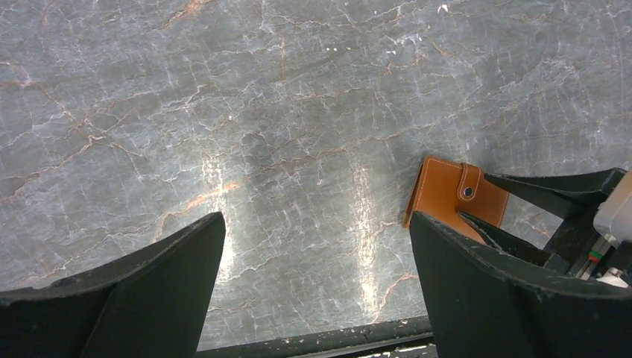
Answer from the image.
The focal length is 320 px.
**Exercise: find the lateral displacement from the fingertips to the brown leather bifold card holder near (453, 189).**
Right 5.5 in

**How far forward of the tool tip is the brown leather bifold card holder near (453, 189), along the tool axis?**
4.8 in

